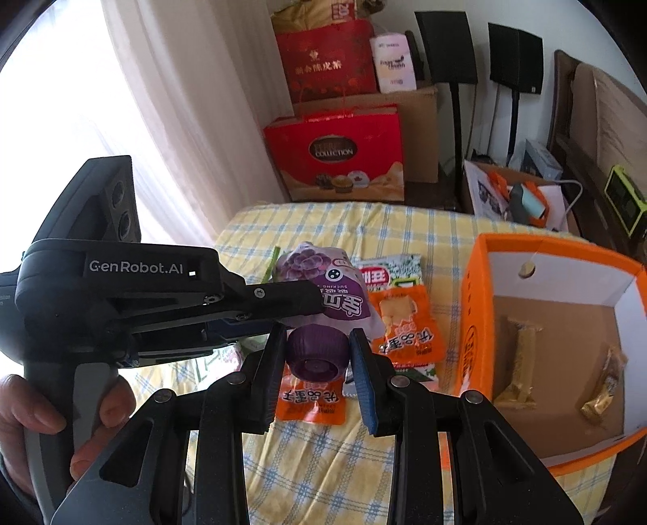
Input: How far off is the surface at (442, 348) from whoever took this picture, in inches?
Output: Roughly 6.8 inches.
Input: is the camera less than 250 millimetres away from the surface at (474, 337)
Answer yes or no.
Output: Yes.
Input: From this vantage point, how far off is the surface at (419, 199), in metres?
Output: The depth is 0.588 metres.
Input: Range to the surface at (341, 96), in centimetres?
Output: It's 50.6 centimetres away.
